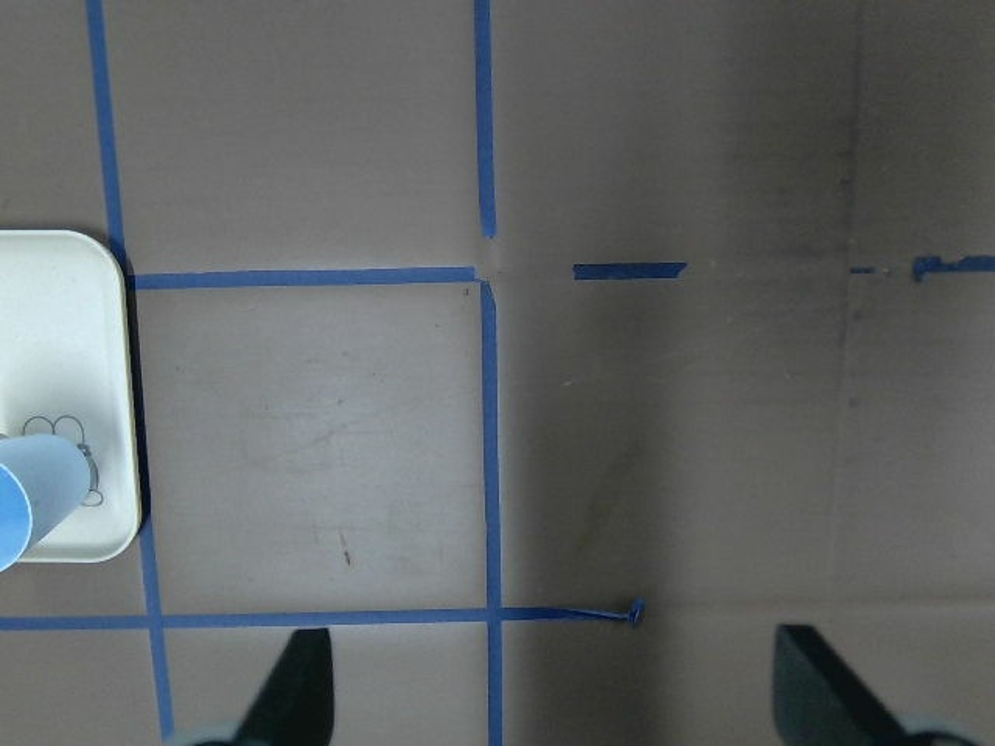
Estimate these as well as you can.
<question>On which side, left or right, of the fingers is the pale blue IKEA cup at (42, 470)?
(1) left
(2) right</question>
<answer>1</answer>
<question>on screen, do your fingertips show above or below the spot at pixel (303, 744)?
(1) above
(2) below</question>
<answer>1</answer>
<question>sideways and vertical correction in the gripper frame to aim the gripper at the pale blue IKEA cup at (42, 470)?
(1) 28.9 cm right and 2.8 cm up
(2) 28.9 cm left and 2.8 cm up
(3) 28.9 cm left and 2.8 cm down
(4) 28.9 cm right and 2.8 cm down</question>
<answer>3</answer>
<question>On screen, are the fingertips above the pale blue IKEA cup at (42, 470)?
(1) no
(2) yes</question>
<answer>1</answer>
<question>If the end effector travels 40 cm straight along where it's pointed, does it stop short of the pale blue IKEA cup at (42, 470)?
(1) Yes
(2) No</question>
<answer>2</answer>
